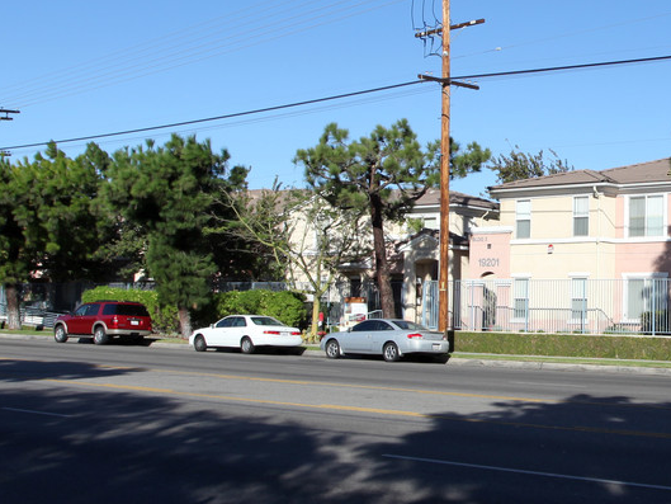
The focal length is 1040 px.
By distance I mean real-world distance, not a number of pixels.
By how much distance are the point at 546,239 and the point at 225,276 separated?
18387 mm

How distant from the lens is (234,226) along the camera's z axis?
157 ft

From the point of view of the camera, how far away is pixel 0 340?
154ft

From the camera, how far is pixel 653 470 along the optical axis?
10.5 m

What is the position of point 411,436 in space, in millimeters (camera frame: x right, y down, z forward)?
(980, 2316, 13351)

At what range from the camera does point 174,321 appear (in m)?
49.5

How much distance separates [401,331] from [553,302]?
351 inches

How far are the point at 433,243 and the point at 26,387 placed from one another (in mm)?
25142

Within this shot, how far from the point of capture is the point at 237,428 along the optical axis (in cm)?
1444

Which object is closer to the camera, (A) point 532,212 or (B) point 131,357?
(B) point 131,357

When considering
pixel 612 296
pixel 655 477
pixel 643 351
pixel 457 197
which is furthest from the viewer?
pixel 457 197

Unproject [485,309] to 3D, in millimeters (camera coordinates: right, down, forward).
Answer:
(5933, 2279, 41212)

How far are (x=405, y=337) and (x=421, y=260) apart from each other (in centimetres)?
1245

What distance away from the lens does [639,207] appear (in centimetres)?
3891

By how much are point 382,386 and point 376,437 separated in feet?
24.4

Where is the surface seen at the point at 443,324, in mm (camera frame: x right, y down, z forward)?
(3719, 2485, 35925)

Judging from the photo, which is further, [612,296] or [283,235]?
[283,235]

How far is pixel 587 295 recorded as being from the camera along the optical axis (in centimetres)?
3855

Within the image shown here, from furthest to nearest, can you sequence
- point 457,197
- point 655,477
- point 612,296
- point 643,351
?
1. point 457,197
2. point 612,296
3. point 643,351
4. point 655,477

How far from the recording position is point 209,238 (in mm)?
48776

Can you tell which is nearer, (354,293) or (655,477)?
(655,477)

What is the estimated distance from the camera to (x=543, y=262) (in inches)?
1596

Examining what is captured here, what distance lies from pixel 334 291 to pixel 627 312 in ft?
47.9
